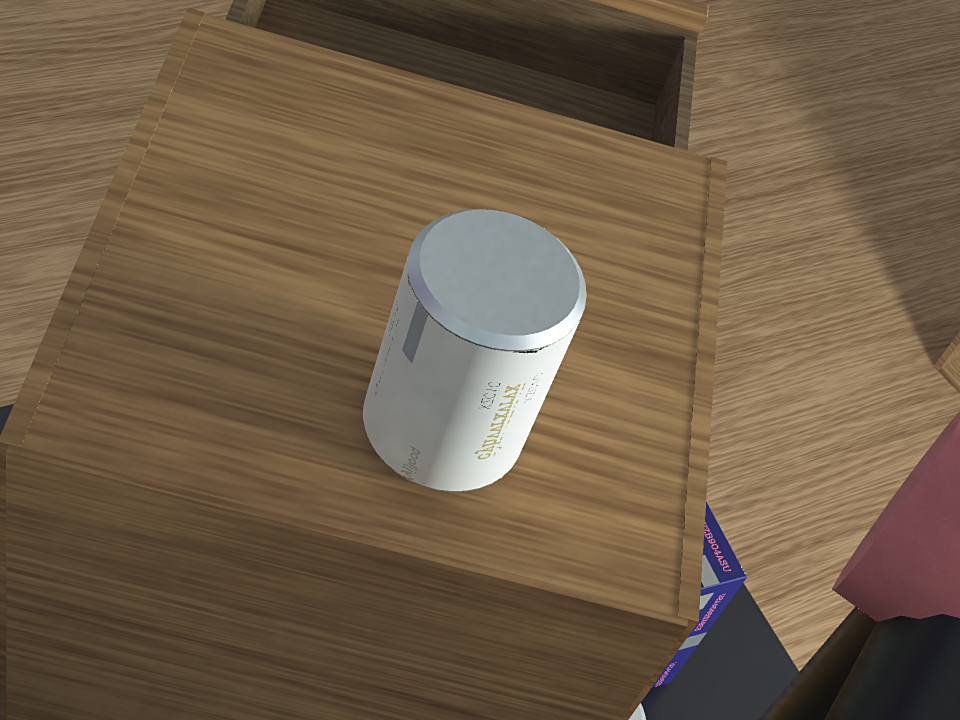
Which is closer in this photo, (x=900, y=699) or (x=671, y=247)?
(x=900, y=699)

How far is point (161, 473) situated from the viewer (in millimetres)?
652

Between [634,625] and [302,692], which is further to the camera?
[302,692]

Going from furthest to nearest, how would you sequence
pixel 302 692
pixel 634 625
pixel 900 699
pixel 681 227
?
pixel 681 227
pixel 302 692
pixel 634 625
pixel 900 699

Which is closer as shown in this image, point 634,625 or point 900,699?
point 900,699

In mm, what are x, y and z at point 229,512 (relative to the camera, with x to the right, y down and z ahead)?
(-106, 64, 651)

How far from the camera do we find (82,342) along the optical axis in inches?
26.91

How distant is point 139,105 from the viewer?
96.49 inches

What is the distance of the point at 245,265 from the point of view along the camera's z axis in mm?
732

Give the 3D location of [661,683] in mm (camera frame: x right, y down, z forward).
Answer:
(135, 241, 1151)

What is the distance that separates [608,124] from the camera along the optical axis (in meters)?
0.98

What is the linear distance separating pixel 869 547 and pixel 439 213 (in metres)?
0.34

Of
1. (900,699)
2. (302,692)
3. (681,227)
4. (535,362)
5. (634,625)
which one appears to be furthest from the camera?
(681,227)

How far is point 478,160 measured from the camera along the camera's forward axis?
814 mm

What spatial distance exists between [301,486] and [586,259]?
0.685 feet

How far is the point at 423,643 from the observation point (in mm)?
711

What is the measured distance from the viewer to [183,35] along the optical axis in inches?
32.23

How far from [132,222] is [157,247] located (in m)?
0.02

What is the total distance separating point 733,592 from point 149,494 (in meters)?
0.52

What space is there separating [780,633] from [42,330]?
110.1 centimetres

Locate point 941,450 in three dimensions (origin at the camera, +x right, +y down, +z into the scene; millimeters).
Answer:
(151, 30, 505)

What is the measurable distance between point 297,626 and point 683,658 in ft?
1.57

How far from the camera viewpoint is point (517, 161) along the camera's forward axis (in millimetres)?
820
